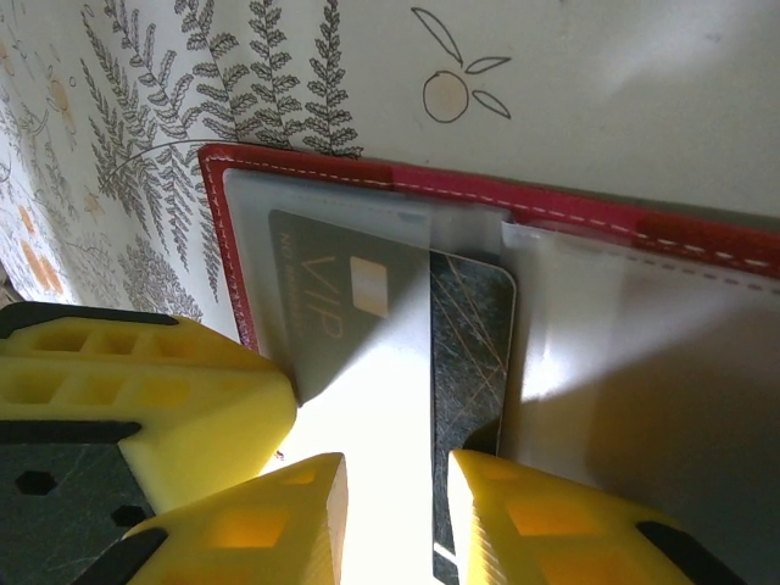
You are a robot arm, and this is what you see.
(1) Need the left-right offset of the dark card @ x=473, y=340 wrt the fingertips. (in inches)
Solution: right by 0.5 in
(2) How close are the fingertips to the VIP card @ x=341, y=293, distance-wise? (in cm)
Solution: 3.8 cm
